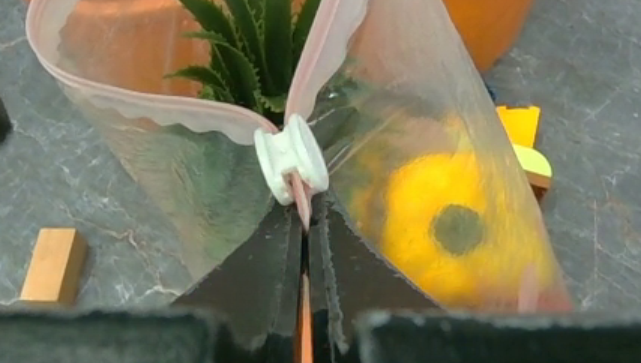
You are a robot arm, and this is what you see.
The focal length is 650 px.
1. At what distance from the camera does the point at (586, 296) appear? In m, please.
That's 0.435 metres.
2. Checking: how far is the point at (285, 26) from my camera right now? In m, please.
Estimated at 0.167 metres.
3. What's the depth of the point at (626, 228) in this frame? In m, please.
Looks like 0.459 metres.
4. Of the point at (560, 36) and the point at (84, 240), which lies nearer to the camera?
It looks like the point at (84, 240) is nearer.
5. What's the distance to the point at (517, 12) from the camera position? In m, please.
Depth: 0.459 metres.
